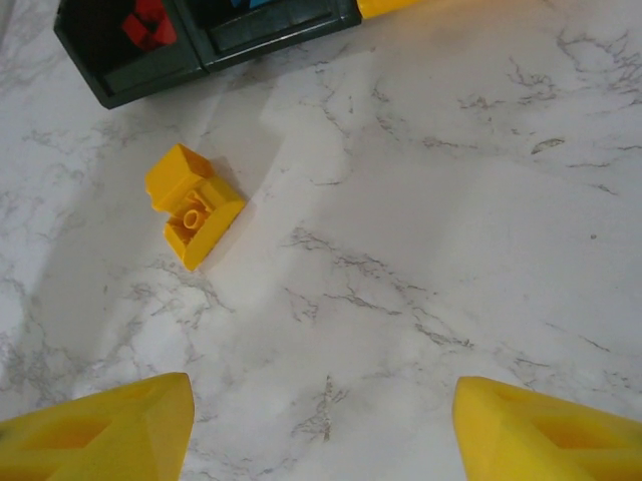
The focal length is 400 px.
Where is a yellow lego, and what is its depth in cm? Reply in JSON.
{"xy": [186, 189], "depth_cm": 27.6}
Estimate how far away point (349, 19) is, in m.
0.233
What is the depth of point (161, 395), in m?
0.078
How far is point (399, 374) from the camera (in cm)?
20.3
